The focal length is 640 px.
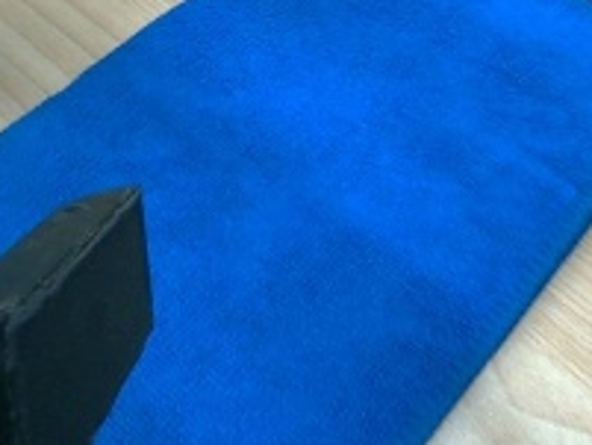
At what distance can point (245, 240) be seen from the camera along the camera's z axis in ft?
0.595

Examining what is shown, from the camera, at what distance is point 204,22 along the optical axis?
21.8 cm

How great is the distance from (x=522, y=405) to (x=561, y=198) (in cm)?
6.0

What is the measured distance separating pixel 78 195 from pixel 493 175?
0.121 metres

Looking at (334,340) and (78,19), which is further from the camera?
(78,19)

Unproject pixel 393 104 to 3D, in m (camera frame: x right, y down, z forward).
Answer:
(0.031, -0.037, 0.199)

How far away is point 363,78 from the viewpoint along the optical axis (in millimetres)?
205

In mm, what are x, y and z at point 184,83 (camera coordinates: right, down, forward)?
(-36, -45, 209)

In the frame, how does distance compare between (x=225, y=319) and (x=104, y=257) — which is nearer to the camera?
(x=104, y=257)

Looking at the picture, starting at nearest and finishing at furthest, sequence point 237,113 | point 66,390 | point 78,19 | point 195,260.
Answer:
point 66,390 → point 195,260 → point 237,113 → point 78,19

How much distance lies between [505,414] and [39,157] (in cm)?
14.9

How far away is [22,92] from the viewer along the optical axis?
0.218m

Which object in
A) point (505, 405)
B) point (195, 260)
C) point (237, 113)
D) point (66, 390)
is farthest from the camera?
point (237, 113)

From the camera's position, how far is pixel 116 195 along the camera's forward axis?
0.095 m

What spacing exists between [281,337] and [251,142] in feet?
0.204

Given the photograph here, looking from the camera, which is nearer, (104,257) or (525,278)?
(104,257)

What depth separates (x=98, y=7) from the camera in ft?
0.771

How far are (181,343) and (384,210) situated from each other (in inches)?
2.57

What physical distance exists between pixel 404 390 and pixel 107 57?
0.460 feet

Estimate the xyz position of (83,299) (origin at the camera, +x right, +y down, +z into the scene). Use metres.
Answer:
(-0.025, 0.009, 0.080)

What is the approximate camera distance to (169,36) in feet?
0.706

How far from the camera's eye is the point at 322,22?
21.8 cm

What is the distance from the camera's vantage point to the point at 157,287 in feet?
0.582
